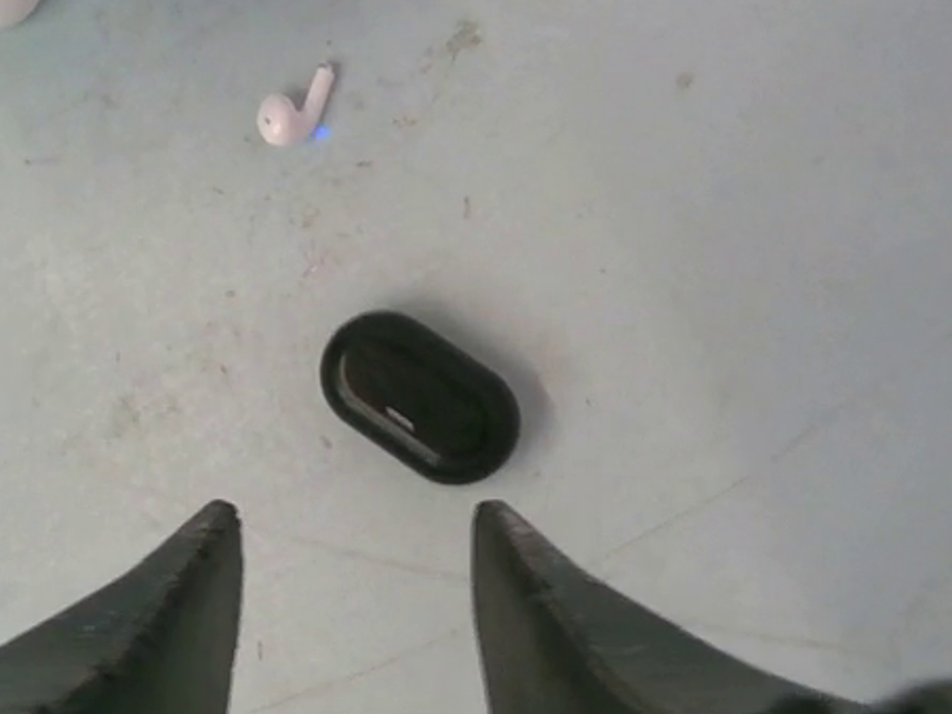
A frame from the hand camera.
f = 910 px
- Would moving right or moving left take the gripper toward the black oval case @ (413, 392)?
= right
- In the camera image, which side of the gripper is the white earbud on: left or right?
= left
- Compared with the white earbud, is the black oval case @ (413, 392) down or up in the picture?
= down
